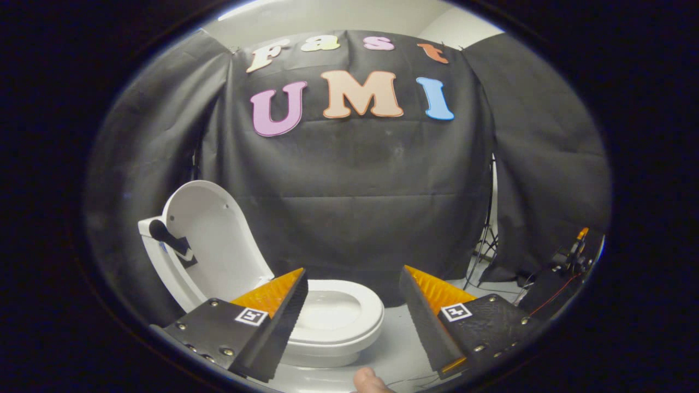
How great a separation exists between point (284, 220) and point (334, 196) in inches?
10.51

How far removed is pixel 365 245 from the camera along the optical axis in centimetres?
75.2

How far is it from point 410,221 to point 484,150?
590mm

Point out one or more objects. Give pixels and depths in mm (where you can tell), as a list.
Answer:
- tripod leg (486, 245): 969 mm
- white toilet (333, 327)

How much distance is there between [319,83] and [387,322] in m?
1.327

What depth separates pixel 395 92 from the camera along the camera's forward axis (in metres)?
0.686

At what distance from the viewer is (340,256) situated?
30.44 inches

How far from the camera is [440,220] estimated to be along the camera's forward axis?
738 mm

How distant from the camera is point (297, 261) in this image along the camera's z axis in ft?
2.615

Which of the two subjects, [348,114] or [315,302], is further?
[348,114]

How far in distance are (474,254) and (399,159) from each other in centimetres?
92.7

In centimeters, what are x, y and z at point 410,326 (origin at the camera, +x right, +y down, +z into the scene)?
(24.6, 60.5, 56.6)

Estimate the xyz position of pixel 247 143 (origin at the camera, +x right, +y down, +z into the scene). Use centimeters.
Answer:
(-53.5, -34.7, 73.7)

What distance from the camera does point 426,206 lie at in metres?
0.725

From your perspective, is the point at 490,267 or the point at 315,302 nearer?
the point at 315,302

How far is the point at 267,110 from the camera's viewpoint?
72.2 cm

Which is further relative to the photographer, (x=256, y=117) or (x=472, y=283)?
(x=472, y=283)

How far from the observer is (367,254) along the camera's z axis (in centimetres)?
75.9
